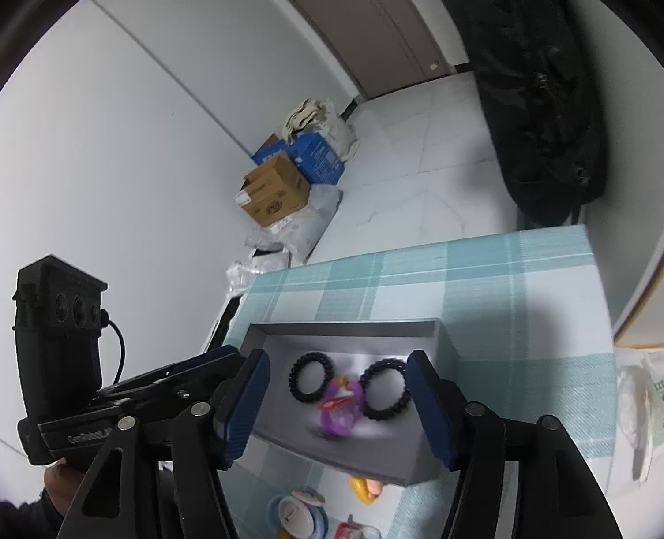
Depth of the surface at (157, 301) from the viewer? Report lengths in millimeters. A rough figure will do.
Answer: Estimated at 909 mm.
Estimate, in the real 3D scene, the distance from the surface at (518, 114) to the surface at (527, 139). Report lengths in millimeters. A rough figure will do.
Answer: My estimate is 35 mm.
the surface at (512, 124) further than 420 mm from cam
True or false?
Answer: false
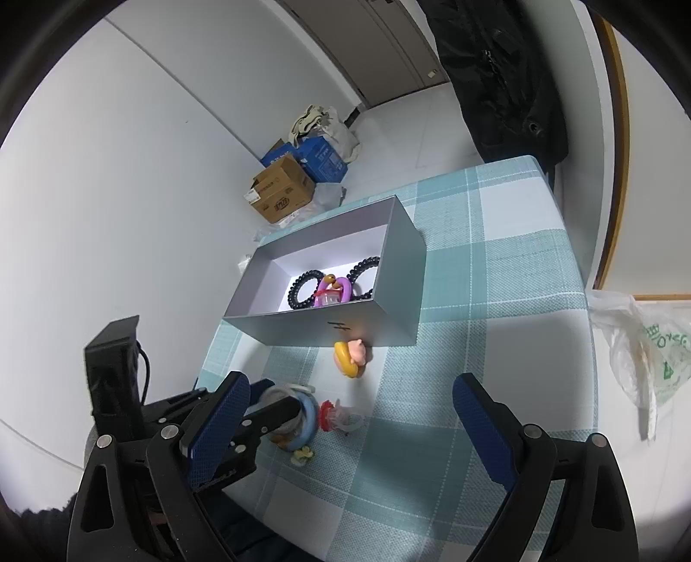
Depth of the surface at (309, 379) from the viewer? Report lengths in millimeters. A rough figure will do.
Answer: Estimated at 226 mm.
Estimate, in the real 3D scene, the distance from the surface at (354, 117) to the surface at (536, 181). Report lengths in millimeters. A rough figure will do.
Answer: My estimate is 2401 mm.
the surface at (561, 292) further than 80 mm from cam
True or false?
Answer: true
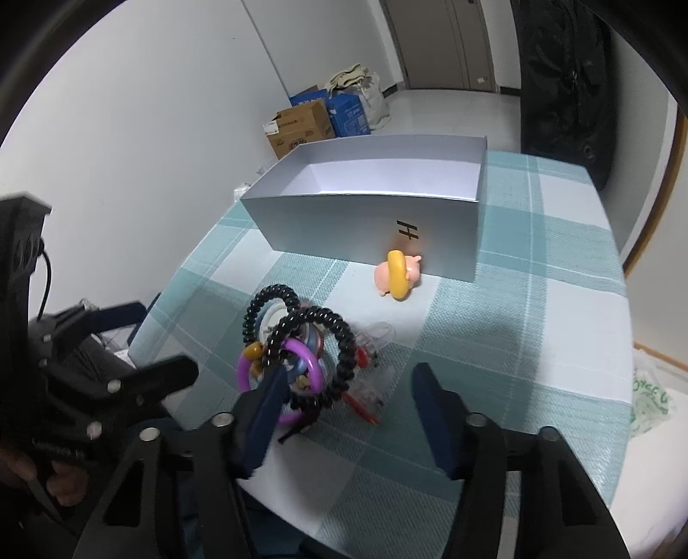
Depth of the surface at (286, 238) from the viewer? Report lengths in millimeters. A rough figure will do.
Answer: Estimated at 214 mm.
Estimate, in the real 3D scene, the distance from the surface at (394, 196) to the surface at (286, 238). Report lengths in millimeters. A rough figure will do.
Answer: My estimate is 112 mm.
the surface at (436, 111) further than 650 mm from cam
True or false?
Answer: true
